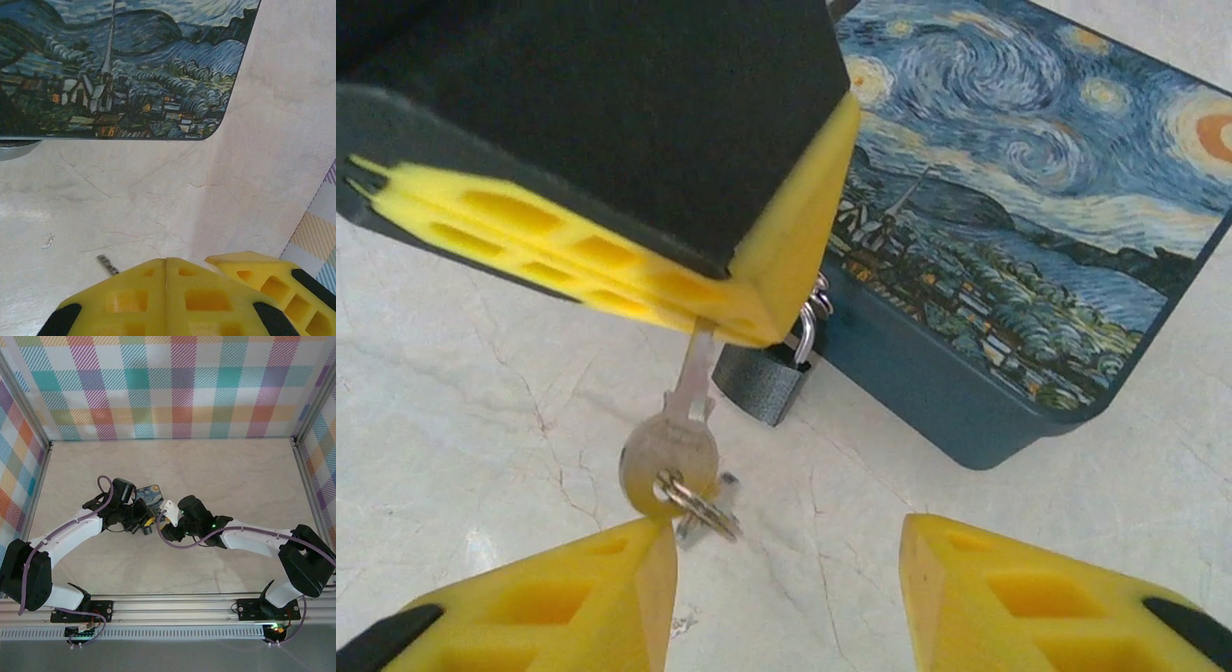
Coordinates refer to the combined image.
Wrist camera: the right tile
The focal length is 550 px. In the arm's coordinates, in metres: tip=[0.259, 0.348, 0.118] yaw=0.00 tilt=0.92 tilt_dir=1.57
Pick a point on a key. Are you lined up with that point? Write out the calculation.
Key: at (669, 453)
Where the gripper would land if lowered vertically: (786, 578)
Offset right in the image ≈ -0.019 m
Offset up in the image ≈ 0.012 m
Image right, in the arm's axes = (cos(yaw), sin(yaw)) = (cos(0.00), sin(0.00)) = (1.000, 0.000)
Image up, in the arm's axes = (-sin(yaw), cos(yaw)) = (0.000, 1.000)
Move = offset right · image right + offset up · image up = -0.019 · (1.000, 0.000) + 0.012 · (0.000, 1.000) = (-0.019, 0.012) m
New position = tip + move = (0.259, 0.348) + (-0.019, 0.012) = (0.240, 0.360) m
Distance to move = √((-0.019)² + 0.012²) = 0.022 m
Lined up (within 0.02 m)? 0.022 ≥ 0.02, so no
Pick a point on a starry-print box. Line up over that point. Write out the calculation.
Starry-print box: at (1008, 267)
Where the gripper would land if lowered vertically: (786, 578)
Offset right in the image ≈ 0.060 m
Offset up in the image ≈ 0.072 m
Image right, in the arm's axes = (cos(yaw), sin(yaw)) = (cos(0.00), sin(0.00)) = (1.000, 0.000)
Image up, in the arm's axes = (-sin(yaw), cos(yaw)) = (0.000, 1.000)
Move = offset right · image right + offset up · image up = 0.060 · (1.000, 0.000) + 0.072 · (0.000, 1.000) = (0.060, 0.072) m
New position = tip + move = (0.259, 0.348) + (0.060, 0.072) = (0.319, 0.420) m
Distance to move = √(0.060² + 0.072²) = 0.094 m
Lined up before moving (within 0.02 m)? 0.094 ≥ 0.02, so no
